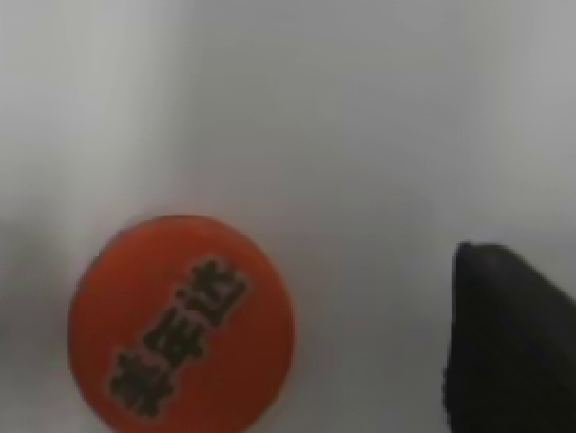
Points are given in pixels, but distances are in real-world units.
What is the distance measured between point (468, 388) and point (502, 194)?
3.0cm

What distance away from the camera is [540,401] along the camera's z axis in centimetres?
9.6

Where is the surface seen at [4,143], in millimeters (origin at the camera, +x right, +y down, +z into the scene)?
(-39, -10, 127)

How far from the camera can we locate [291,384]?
13.2 cm

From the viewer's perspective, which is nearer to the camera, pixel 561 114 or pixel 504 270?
pixel 504 270

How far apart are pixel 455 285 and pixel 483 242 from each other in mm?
15

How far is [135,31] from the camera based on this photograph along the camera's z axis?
0.417 ft

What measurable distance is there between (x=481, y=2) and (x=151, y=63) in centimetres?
4.7

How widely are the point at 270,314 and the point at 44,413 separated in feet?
0.12

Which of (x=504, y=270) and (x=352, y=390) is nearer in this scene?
(x=504, y=270)

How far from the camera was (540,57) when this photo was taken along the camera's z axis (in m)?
0.13

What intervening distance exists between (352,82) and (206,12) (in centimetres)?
2.3

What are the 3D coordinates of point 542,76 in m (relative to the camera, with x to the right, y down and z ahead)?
(0.035, -0.020, 0.132)

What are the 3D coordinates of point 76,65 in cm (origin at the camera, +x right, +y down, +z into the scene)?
(-2.9, -2.1, 12.7)

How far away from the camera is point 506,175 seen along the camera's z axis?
0.13m

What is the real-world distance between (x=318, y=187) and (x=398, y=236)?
13 millimetres

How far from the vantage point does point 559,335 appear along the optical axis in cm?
9.7

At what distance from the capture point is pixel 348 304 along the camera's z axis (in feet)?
0.43

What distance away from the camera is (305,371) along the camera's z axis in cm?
13.2

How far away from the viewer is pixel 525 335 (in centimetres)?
9.9
